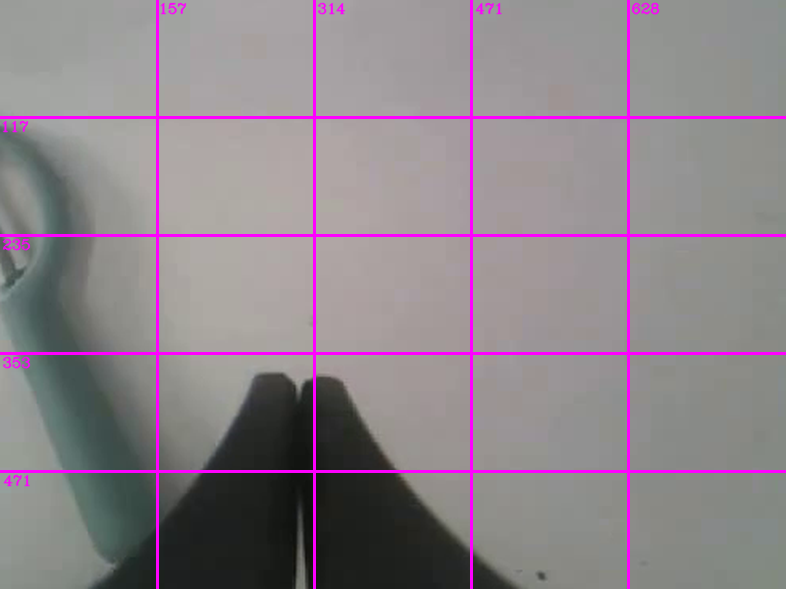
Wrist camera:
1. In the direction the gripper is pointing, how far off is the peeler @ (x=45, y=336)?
5.3 inches in the pointing direction.
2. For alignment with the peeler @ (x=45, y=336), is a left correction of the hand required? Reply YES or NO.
YES
